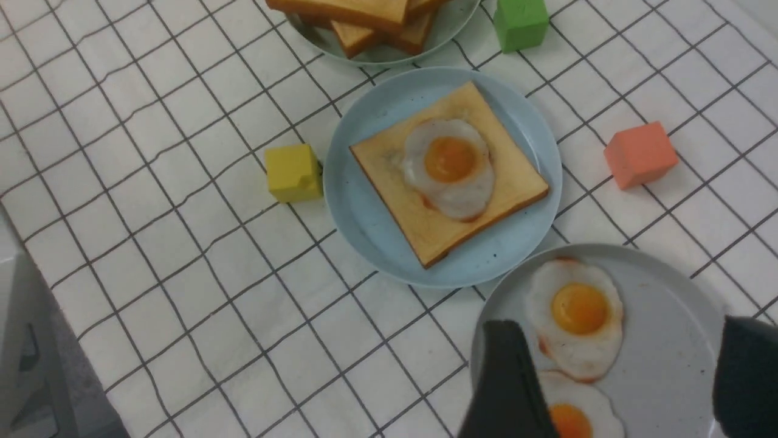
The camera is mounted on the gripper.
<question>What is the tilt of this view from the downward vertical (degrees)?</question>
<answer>19</answer>
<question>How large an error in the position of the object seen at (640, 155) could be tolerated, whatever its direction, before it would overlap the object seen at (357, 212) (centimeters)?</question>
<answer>3.7</answer>
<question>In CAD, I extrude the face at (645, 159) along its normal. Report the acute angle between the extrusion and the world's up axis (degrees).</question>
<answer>1</answer>
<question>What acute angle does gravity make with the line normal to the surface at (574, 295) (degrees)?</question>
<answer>6</answer>
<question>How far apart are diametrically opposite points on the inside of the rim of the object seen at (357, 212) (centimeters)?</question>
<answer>17.8</answer>
